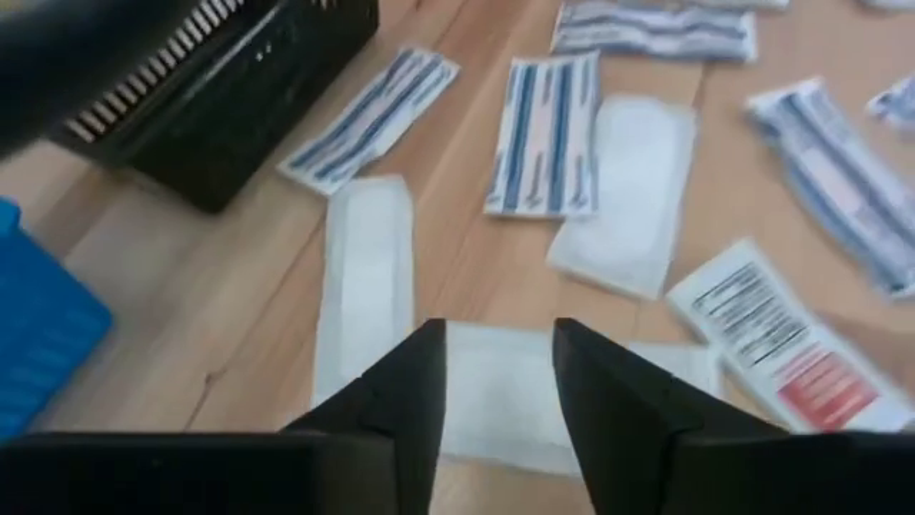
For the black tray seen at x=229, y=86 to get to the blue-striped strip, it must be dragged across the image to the right.
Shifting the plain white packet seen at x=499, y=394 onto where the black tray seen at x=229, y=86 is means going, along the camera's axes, 0.097 m to the left, 0.105 m up and 0.026 m forward.
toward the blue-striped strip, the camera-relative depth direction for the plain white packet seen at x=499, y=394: farther
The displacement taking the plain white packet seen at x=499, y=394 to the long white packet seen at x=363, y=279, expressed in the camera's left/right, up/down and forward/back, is 0.048 m to the left, 0.034 m up and 0.027 m forward.
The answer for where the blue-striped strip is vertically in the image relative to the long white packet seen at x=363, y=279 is up.
